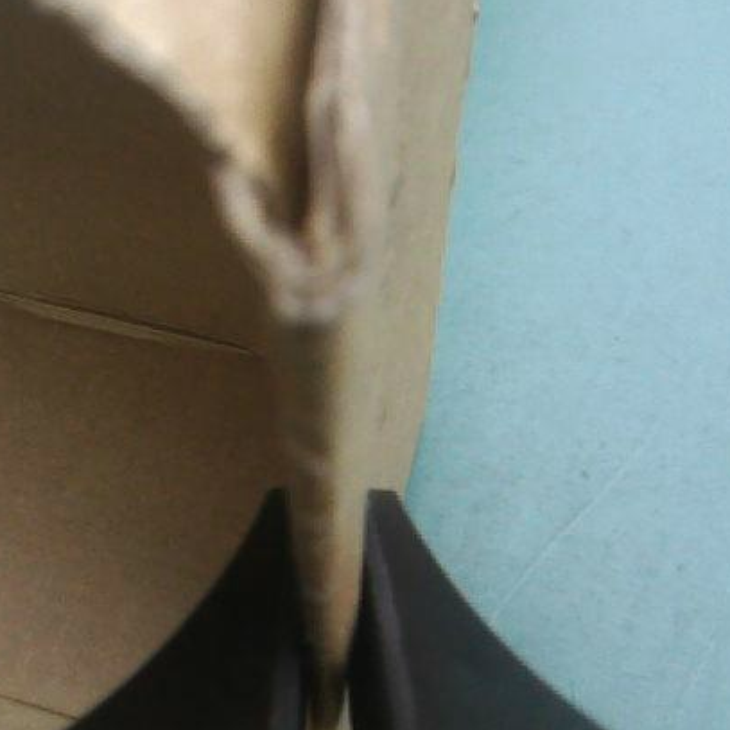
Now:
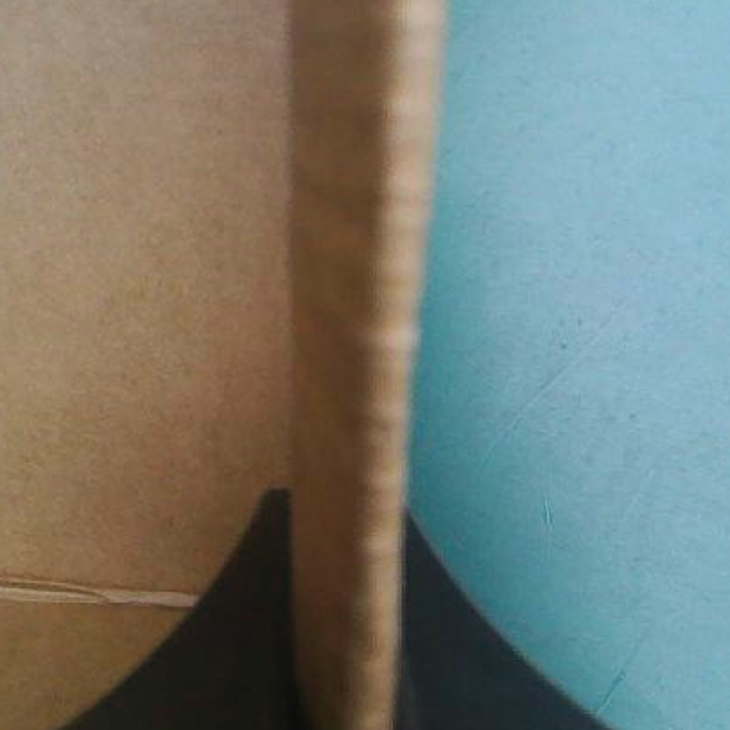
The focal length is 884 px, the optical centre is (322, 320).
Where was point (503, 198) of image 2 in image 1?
[499, 291]
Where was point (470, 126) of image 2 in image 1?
[457, 208]
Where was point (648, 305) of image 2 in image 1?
[687, 423]
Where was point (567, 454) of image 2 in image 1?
[600, 619]
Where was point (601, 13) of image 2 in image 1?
[603, 90]
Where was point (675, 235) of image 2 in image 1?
[712, 338]
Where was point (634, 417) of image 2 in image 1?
[682, 568]
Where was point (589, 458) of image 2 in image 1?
[628, 624]
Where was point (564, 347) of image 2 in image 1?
[585, 475]
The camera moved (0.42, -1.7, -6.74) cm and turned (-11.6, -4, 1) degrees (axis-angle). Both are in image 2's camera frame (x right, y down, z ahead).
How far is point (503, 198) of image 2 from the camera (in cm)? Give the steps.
Match in image 1: (499, 291)
Lens distortion: small
Without the rotation = (499, 291) rotated by (11.6, 4, -1) degrees = (568, 102)
Parallax in y = 102 - 198 = -96 px
Pixels from centre = 102 - 320 = -218 px
Depth = (focal length · move down - pixels from centre · move ahead) / parallax = (884 · (-1.7) - (-218) · (-6.74)) / (-96) = (-1502.8 - 1469.32) / (-96) = -2972.12 / (-96) = 31.0 cm
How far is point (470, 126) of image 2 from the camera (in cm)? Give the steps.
Match in image 1: (457, 208)
Lens distortion: small
Without the rotation = (457, 208) rotated by (11.6, 4, -1) degrees = (526, 13)
Parallax in y = 13 - 126 = -113 px
Pixels from centre = 13 - 320 = -307 px
Depth = (focal length · move down - pixels from centre · move ahead) / parallax = (884 · (-1.7) - (-307) · (-6.74)) / (-113) = (-1502.8 - 2069.18) / (-113) = -3571.98 / (-113) = 31.6 cm
